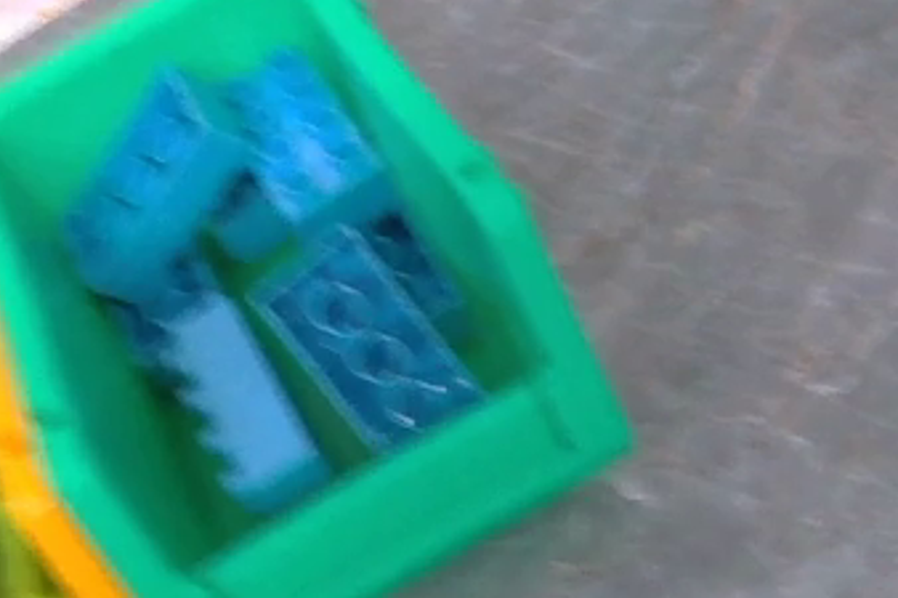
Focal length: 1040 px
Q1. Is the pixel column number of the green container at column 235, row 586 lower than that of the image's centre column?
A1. Yes.

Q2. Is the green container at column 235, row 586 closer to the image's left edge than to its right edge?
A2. Yes.

